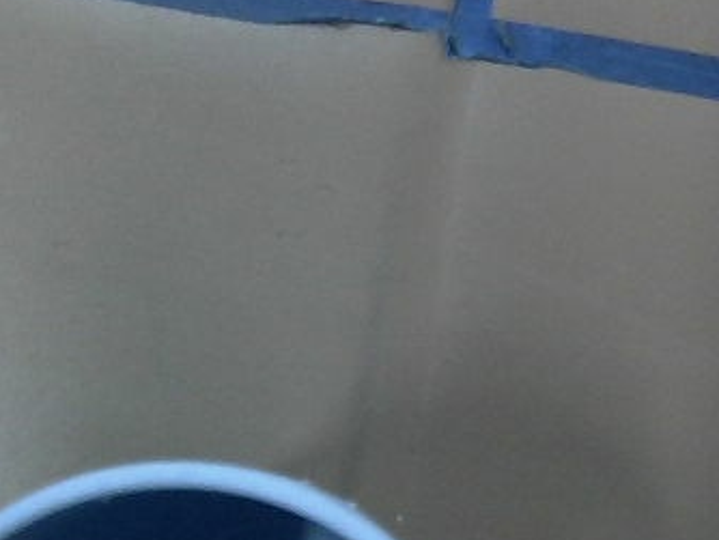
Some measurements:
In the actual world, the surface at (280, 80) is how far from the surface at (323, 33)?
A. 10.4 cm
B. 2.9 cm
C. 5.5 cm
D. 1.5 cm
D
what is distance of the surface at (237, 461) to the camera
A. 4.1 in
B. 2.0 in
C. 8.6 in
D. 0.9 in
C
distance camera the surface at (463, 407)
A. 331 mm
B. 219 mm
B
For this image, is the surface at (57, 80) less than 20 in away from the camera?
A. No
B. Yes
B
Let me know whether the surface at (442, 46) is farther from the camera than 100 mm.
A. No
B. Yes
B
